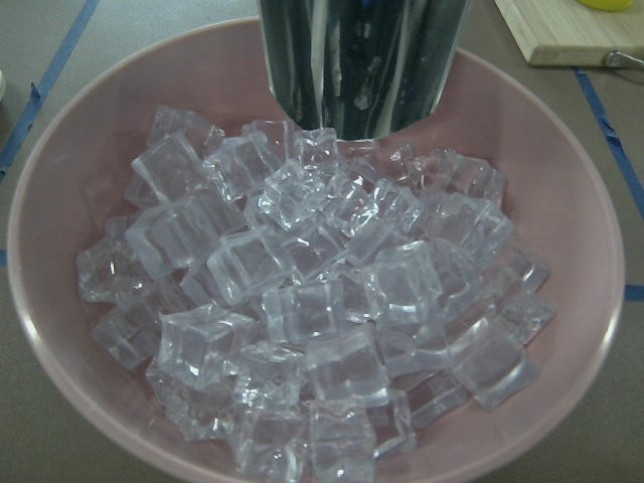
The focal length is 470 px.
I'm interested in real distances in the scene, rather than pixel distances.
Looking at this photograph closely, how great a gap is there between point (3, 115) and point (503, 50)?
0.372 metres

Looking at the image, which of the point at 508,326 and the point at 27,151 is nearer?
the point at 508,326

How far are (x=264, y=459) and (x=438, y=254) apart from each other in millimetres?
99

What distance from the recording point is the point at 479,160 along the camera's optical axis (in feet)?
0.700

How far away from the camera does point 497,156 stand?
8.33 inches

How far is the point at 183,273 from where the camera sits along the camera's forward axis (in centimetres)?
17.8

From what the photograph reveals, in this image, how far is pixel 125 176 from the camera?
7.74 inches

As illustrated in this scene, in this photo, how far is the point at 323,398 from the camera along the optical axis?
156mm

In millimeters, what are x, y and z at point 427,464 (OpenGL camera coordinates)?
(30, -62, -132)

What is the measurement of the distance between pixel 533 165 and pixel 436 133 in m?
0.053

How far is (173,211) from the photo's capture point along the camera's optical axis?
181 mm

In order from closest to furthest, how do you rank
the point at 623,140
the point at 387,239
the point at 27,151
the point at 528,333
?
the point at 528,333 < the point at 387,239 < the point at 27,151 < the point at 623,140

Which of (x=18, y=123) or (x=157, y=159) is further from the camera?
(x=18, y=123)

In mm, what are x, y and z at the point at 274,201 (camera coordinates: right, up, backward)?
(-20, 18, -193)

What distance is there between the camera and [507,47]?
387 mm

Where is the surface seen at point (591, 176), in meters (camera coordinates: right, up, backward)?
(0.098, 0.025, -0.171)

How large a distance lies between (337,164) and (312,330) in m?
0.081

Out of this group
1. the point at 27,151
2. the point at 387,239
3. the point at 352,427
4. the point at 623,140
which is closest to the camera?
the point at 352,427

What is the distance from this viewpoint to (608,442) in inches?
8.35

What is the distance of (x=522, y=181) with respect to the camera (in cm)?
20.0

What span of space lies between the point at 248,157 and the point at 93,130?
0.061 m

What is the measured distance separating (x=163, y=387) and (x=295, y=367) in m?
0.045

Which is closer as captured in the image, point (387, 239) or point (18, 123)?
point (387, 239)
